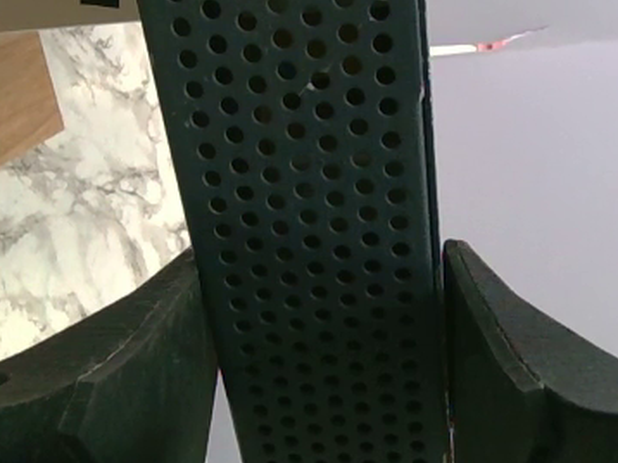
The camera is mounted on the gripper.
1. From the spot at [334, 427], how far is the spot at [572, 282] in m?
roughly 0.747 metres
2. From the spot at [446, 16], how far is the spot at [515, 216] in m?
roughly 0.276 metres
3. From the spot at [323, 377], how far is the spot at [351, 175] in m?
roughly 0.042 metres
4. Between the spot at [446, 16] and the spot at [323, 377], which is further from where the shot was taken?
the spot at [446, 16]
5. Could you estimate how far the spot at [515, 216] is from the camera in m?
roughly 0.848 metres
